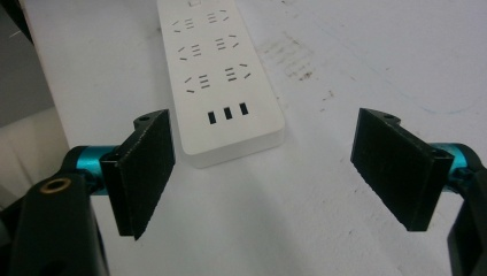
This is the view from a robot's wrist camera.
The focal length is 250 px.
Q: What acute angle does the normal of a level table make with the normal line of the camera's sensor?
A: around 28 deg
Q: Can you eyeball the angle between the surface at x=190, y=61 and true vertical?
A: around 89 deg
